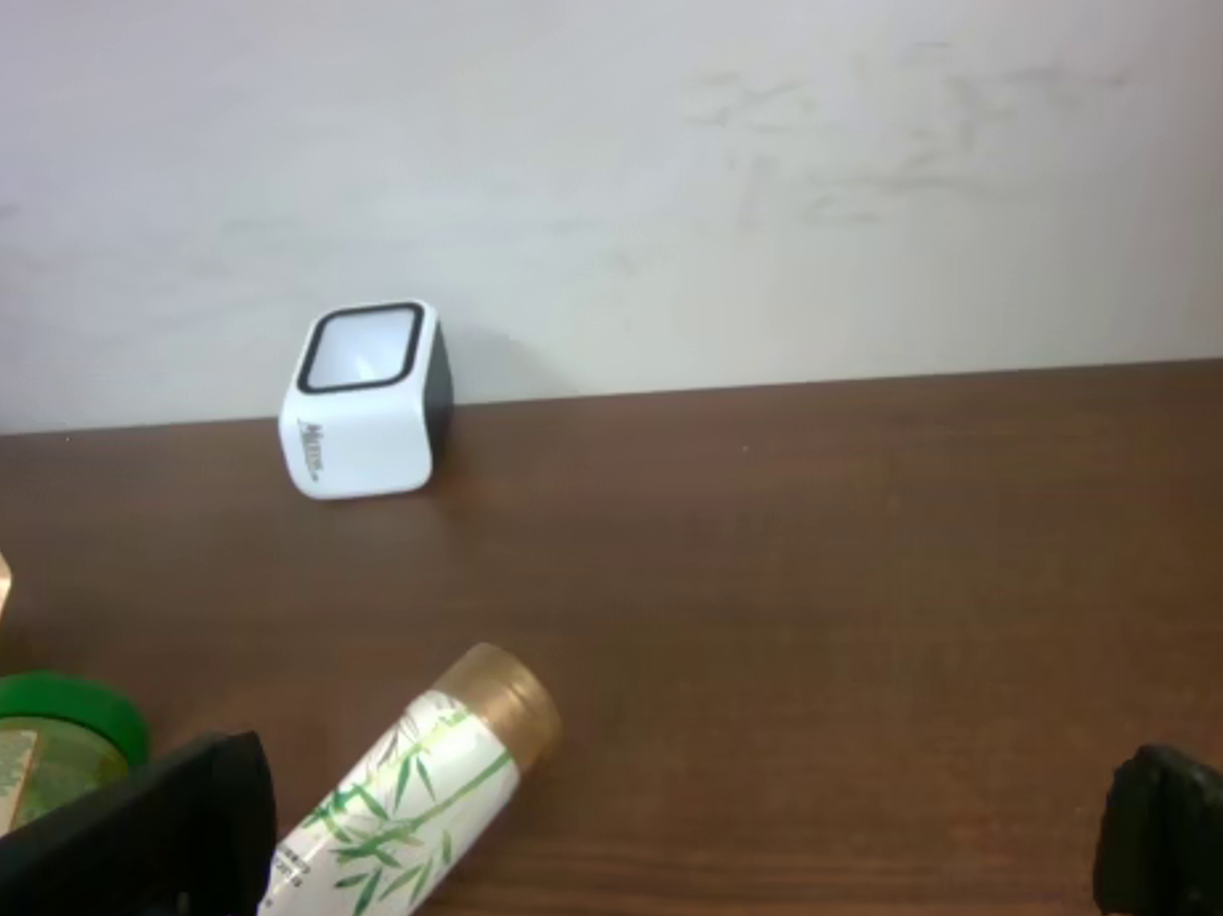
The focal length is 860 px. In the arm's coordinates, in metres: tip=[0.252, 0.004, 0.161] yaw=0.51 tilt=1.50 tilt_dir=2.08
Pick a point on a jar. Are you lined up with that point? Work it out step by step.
Jar: at (38, 739)
Where the gripper would land, going straight down: below the picture
Offset right in the picture ≈ -0.222 m
Offset up in the picture ≈ 0.138 m
Picture right, in the arm's axes = (cos(yaw), sin(yaw)) = (cos(0.51), sin(0.51)) = (0.873, 0.488)
Picture up, in the arm's axes = (-sin(yaw), cos(yaw)) = (-0.488, 0.873)
Move = offset right × picture right + offset up × picture up = -0.222 × (0.873, 0.488) + 0.138 × (-0.488, 0.873) = (-0.261, 0.012) m
Goal = tip + move = (0.252, 0.004) + (-0.261, 0.012) = (-0.009, 0.016) m
Distance to move = √((-0.261)² + 0.012²) = 0.261 m
Lined up (within 0.02 m)? 0.261 ≥ 0.02, so no
